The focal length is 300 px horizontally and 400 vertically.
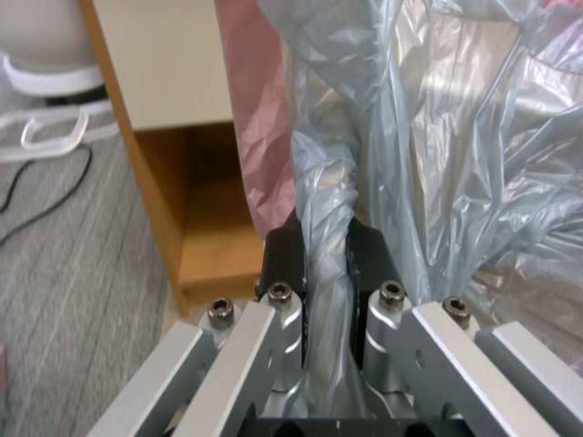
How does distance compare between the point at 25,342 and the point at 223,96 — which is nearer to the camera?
the point at 223,96

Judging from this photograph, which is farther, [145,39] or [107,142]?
[107,142]

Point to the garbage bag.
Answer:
[455, 152]

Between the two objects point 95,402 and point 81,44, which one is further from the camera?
point 81,44

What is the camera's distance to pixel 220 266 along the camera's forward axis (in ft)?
1.583

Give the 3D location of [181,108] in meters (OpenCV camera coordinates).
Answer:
(-0.121, -0.090, 0.322)

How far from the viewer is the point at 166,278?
0.555 metres

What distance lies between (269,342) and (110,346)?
507 millimetres

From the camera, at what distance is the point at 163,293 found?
1.755ft

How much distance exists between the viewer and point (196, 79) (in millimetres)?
308

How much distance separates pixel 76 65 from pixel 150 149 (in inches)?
26.37

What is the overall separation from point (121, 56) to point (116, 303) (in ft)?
1.185

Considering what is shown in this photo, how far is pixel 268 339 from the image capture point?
3.14 inches

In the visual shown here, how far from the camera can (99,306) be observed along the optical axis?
0.519 m

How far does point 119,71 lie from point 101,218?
1.448ft

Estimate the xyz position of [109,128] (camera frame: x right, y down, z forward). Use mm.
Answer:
(-508, -187, 818)

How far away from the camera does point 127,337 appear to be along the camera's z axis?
0.487m

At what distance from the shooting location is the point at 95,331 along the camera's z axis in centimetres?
49.2
